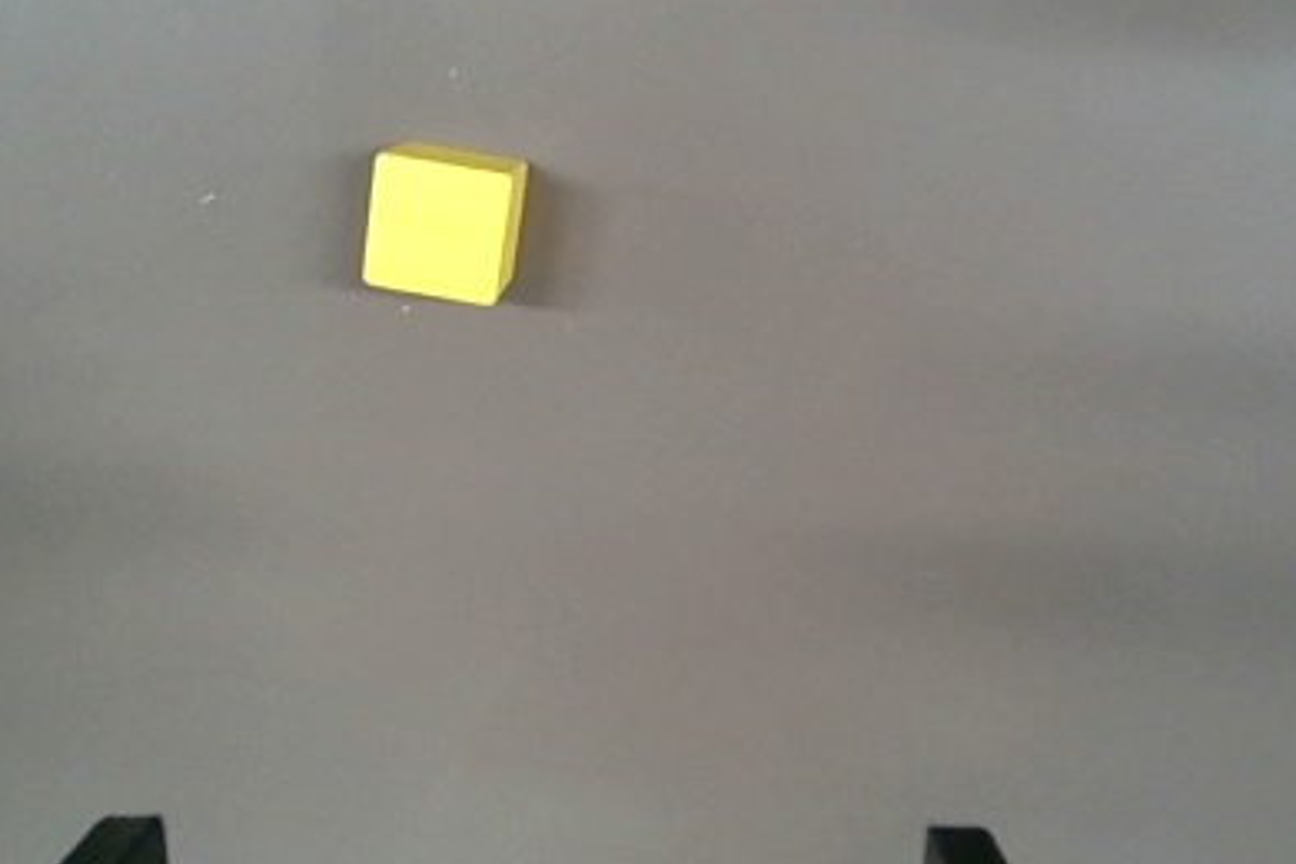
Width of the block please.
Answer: 2.2 inches.
